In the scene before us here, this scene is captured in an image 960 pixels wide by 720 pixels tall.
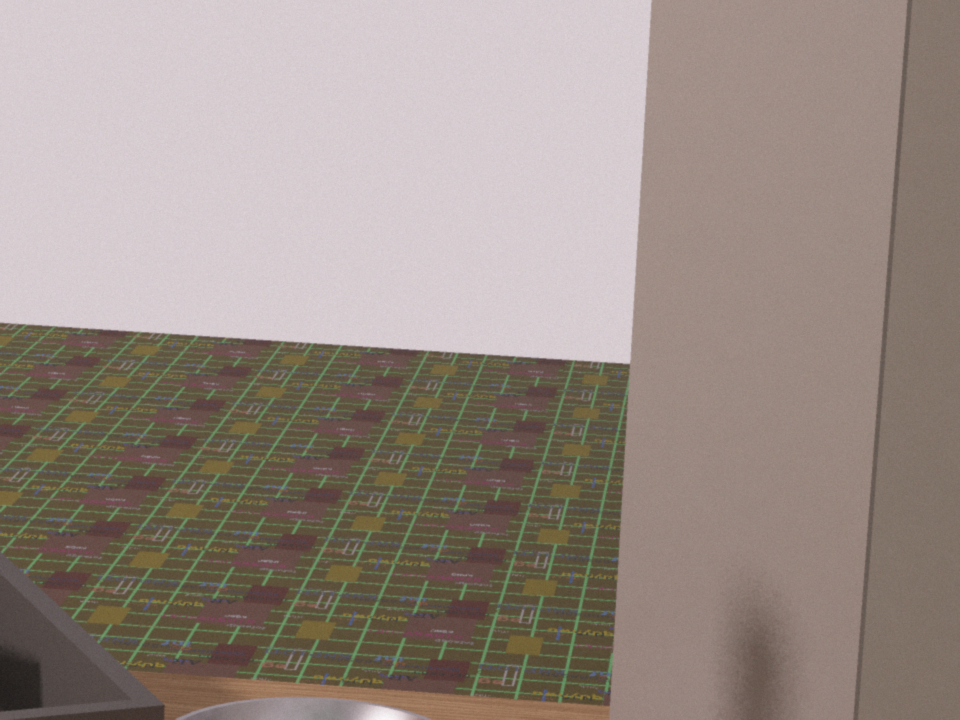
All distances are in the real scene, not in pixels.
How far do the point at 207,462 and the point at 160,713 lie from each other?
361.2cm

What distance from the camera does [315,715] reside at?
158.6cm

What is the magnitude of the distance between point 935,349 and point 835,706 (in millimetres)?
164

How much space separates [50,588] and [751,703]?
304.8 centimetres

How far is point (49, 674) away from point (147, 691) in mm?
123

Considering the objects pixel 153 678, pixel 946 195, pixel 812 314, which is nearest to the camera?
pixel 946 195

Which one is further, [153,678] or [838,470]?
[153,678]

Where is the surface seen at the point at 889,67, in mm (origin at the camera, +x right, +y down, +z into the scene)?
(161, -115, 1248)

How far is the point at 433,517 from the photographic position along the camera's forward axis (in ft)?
15.753

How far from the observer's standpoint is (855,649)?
1.291 metres

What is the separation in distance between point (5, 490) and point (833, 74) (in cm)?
366.6

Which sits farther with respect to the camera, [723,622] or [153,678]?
[153,678]

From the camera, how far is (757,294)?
1356mm

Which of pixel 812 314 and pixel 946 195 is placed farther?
pixel 812 314

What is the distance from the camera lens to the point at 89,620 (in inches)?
165.39

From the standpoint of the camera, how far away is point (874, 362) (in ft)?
4.160

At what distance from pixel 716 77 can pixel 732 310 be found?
4.02 inches

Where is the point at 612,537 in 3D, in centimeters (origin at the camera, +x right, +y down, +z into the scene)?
(19.8, 26.5, 473.7)

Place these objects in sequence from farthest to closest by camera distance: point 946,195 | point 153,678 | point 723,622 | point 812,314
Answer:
point 153,678, point 723,622, point 812,314, point 946,195

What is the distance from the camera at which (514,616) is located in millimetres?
4312

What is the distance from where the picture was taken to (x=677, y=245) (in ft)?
4.672

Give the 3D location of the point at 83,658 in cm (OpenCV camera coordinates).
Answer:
(-19.2, 14.5, 153.9)

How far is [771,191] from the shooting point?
134.1 cm
